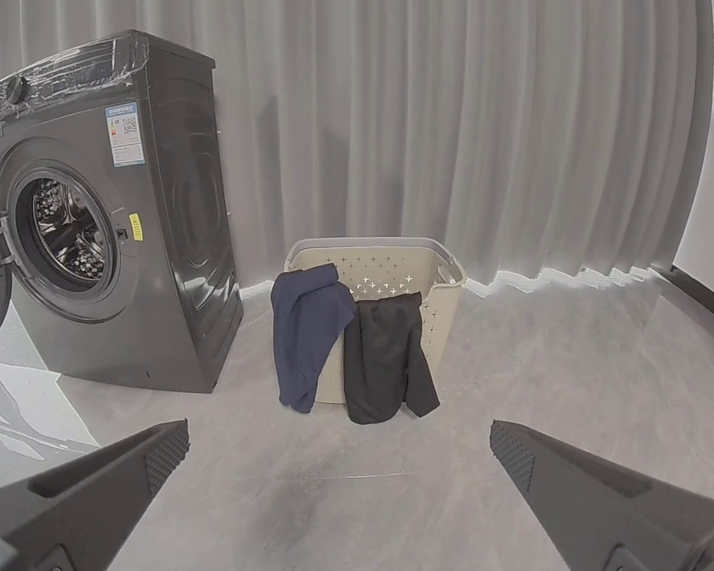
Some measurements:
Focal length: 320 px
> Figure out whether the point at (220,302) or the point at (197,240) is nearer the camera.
point at (197,240)
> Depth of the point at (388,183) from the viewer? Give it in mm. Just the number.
1096
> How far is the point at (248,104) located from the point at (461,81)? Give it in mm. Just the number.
733
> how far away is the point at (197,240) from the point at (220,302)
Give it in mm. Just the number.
228
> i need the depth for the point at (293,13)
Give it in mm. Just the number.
772
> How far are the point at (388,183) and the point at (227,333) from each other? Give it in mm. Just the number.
746
